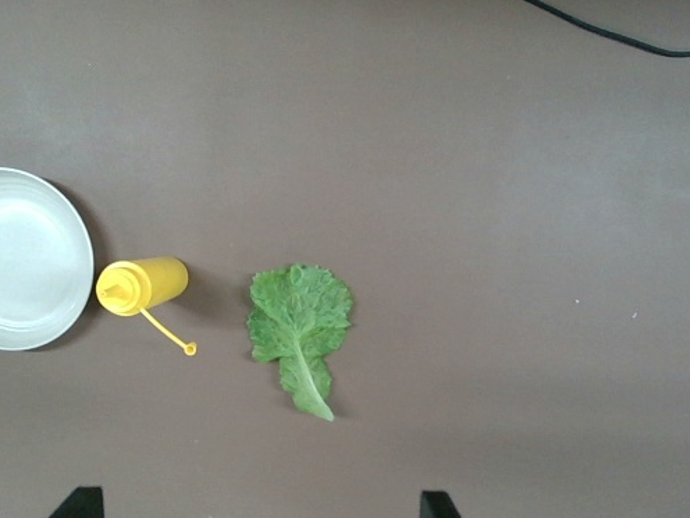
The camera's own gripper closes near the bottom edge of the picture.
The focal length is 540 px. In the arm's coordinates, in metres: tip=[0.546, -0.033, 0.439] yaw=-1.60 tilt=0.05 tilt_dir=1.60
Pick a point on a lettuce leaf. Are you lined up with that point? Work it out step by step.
Lettuce leaf: at (297, 322)
Spot straight below the gripper: (308, 315)
Offset right in the picture: about -0.012 m
Offset up in the picture: about -0.006 m
Picture right, in the arm's axes = (cos(yaw), sin(yaw)) = (cos(-1.60), sin(-1.60)) = (-0.029, -1.000)
Picture up, in the arm's axes = (-sin(yaw), cos(yaw)) = (1.000, -0.029)
Move = offset right * picture right + offset up * picture up = -0.012 * (-0.029, -1.000) + (-0.006) * (1.000, -0.029) = (-0.006, 0.012) m
New position = tip + move = (0.546, -0.033) + (-0.006, 0.012) = (0.540, -0.021) m
Length of the move = sqrt((-0.006)^2 + 0.012^2) = 0.013 m
Lined up (within 0.02 m)? 0.013 < 0.02, so yes
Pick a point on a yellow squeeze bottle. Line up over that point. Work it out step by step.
Yellow squeeze bottle: at (130, 287)
Spot straight below the gripper: (308, 315)
Offset right in the picture: about -0.149 m
Offset up in the picture: about 0.043 m
Picture right, in the arm's axes = (cos(yaw), sin(yaw)) = (cos(-1.60), sin(-1.60)) = (-0.029, -1.000)
Picture up, in the arm's axes = (-sin(yaw), cos(yaw)) = (1.000, -0.029)
Move = offset right * picture right + offset up * picture up = -0.149 * (-0.029, -1.000) + 0.043 * (1.000, -0.029) = (0.047, 0.148) m
New position = tip + move = (0.546, -0.033) + (0.047, 0.148) = (0.593, 0.115) m
Length of the move = sqrt(0.047^2 + 0.148^2) = 0.155 m
Lined up already (within 0.02 m)? 0.155 >= 0.02, so no
